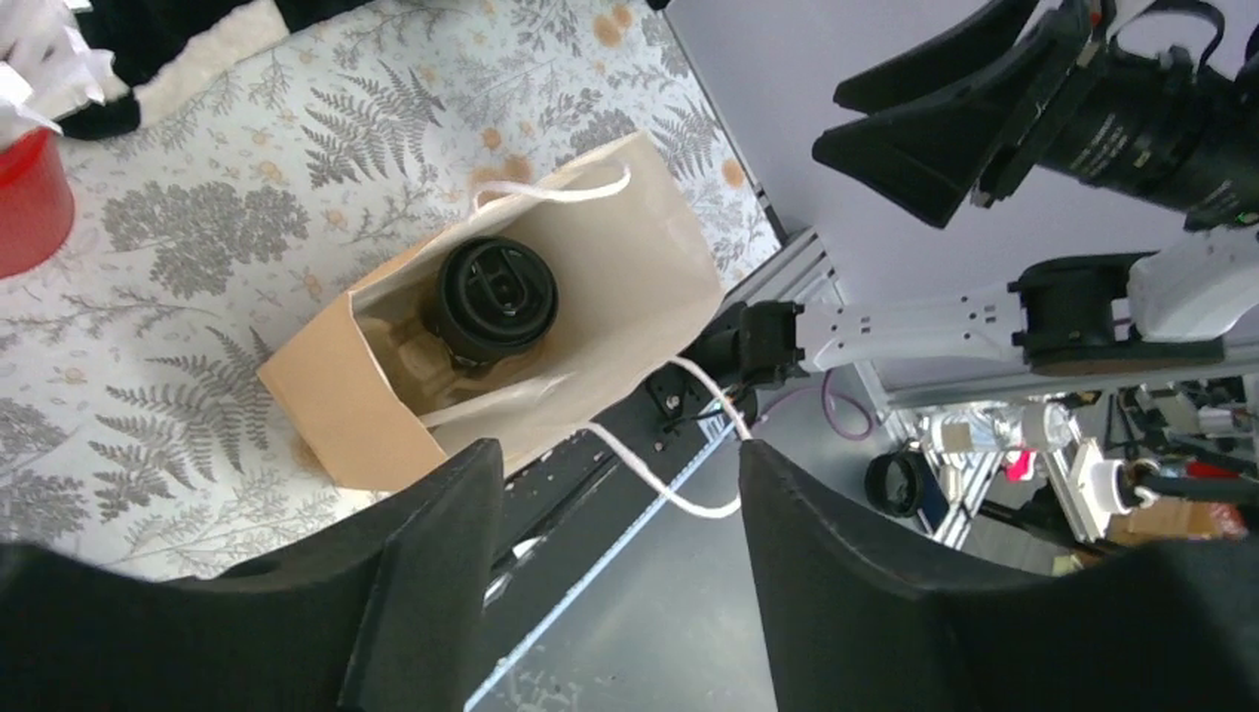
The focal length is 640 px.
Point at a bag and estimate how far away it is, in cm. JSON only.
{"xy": [618, 244], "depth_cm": 45.7}
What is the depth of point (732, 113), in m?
0.930
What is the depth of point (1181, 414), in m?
1.065
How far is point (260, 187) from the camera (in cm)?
50.7
